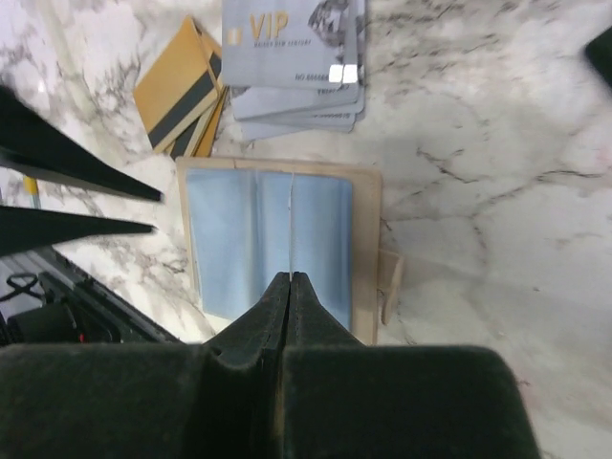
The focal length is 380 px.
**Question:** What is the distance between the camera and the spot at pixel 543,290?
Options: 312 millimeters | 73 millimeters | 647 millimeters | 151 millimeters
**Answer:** 151 millimeters

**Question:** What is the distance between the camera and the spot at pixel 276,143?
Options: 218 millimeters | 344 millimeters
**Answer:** 218 millimeters

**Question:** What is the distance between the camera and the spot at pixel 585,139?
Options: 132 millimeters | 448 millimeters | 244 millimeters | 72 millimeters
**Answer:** 132 millimeters

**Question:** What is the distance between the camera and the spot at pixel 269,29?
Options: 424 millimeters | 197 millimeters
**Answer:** 197 millimeters

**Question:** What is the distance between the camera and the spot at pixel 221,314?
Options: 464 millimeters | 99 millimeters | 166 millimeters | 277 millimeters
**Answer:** 277 millimeters

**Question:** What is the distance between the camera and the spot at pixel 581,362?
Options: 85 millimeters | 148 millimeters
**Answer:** 148 millimeters

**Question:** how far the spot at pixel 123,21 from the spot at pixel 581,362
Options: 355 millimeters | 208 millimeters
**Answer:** 355 millimeters

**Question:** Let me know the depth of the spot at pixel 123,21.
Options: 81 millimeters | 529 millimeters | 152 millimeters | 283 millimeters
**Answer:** 283 millimeters

